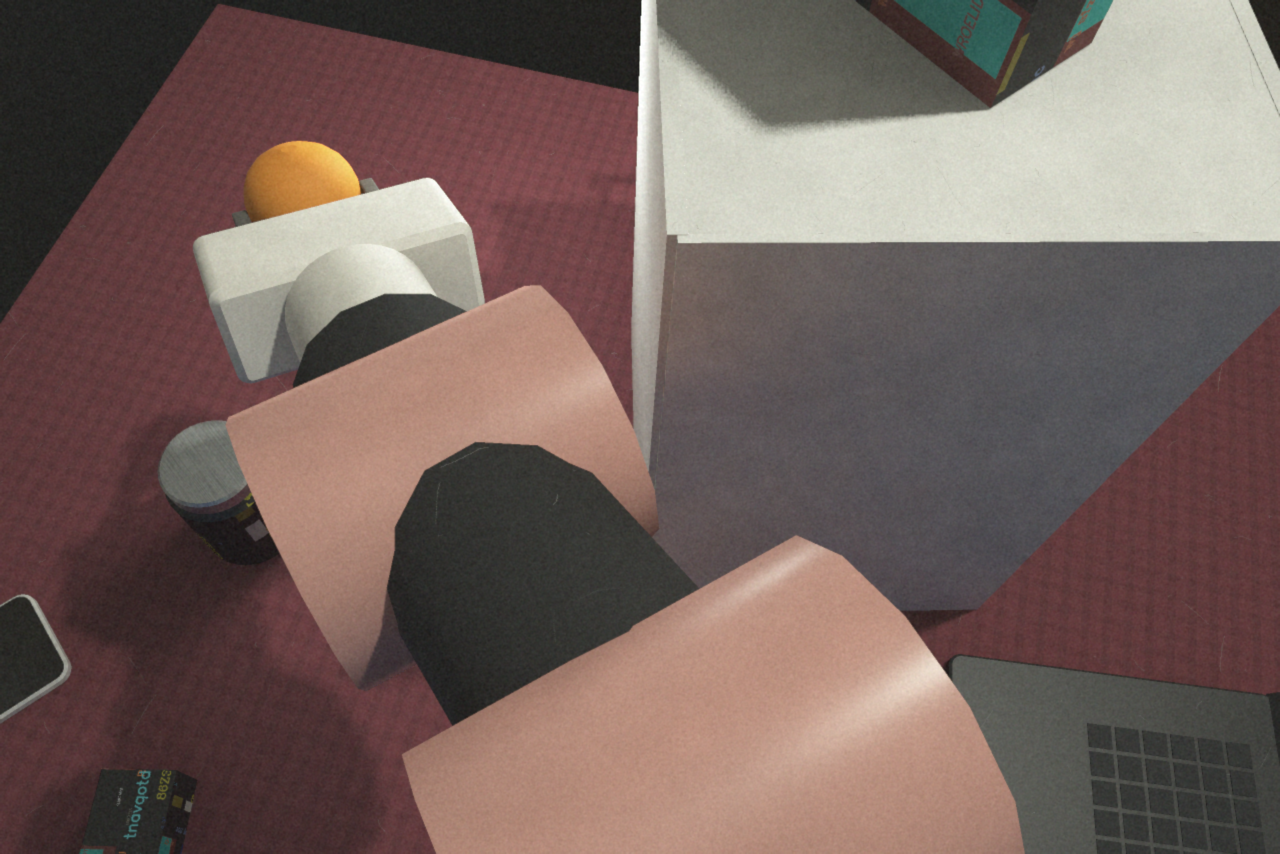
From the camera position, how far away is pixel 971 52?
401 millimetres

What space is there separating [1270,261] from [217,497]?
0.601m

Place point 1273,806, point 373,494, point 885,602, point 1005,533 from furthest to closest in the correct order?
point 1273,806
point 1005,533
point 373,494
point 885,602

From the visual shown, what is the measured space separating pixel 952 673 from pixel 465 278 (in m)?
0.459

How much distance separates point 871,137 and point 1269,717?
0.570 m

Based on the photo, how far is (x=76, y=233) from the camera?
2.975 ft

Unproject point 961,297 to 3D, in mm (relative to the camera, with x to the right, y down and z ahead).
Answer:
(128, -52, 409)

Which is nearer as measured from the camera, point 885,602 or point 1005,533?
point 885,602

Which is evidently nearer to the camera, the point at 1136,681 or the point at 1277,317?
the point at 1136,681

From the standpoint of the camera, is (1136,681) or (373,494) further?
(1136,681)

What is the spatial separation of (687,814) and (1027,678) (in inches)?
22.93

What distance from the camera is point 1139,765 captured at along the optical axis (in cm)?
70.0

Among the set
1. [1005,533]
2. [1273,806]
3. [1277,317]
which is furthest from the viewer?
[1277,317]

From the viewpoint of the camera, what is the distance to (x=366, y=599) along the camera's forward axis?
321 millimetres

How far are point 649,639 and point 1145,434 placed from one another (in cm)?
36.7

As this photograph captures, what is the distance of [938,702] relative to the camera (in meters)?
0.231

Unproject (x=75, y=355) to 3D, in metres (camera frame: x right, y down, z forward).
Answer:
(-0.466, -0.059, 0.847)

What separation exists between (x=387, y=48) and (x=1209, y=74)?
0.809 m

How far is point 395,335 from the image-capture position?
0.379 meters

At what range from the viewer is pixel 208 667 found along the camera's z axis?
729mm

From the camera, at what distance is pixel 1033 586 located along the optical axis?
774 millimetres

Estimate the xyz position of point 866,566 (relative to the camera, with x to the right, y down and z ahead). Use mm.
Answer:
(149, 92, 677)

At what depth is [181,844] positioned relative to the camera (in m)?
0.669
